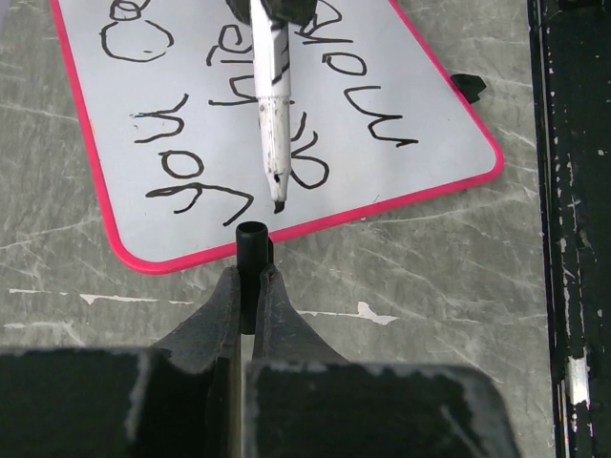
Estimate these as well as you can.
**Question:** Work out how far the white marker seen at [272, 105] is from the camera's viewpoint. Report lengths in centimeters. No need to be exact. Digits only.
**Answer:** 11

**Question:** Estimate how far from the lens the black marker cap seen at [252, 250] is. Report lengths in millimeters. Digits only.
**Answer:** 135

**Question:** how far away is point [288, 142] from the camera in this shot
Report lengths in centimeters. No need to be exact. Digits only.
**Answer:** 12

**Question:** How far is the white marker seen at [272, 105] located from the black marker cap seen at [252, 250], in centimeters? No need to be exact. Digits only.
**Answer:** 5

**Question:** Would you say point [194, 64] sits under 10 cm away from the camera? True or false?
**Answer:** False.

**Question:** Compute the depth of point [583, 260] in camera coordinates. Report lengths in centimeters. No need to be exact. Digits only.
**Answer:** 30

